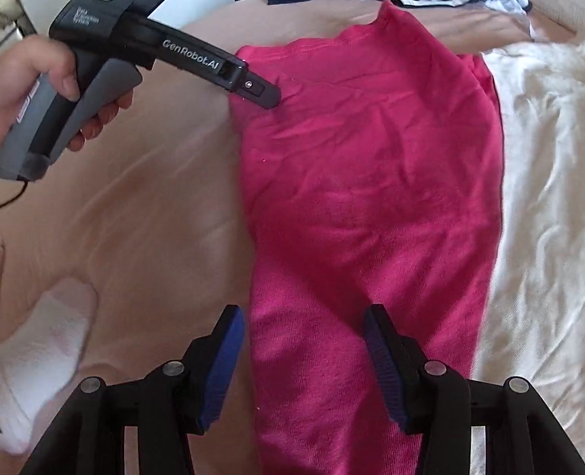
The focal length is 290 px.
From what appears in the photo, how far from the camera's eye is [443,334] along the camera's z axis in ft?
0.326

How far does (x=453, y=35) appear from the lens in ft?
0.661

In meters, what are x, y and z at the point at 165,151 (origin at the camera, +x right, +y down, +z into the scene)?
(-0.095, -0.063, 0.200)

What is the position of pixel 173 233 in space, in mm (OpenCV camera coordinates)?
(-69, -2, 163)

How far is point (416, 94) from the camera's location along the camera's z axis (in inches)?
6.29

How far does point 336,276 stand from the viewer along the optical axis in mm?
120

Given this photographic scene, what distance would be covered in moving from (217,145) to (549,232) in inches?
8.01

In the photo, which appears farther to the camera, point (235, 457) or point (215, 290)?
point (215, 290)

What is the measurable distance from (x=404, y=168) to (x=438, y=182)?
0.019 metres

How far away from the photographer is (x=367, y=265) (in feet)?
0.389

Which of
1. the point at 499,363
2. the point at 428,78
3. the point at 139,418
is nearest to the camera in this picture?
the point at 139,418

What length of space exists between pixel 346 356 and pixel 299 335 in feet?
0.066

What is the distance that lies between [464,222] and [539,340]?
65mm

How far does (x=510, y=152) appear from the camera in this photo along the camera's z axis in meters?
0.127

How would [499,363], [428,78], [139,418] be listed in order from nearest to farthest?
[139,418] < [499,363] < [428,78]

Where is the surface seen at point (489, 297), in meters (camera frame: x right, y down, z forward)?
(0.081, 0.025, 0.101)

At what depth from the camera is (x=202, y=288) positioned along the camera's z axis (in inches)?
5.61

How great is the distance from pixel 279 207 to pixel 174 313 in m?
0.076

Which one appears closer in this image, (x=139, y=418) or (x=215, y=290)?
(x=139, y=418)

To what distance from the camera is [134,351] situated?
134mm

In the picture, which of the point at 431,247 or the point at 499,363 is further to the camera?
the point at 431,247

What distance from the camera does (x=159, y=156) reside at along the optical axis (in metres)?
0.200
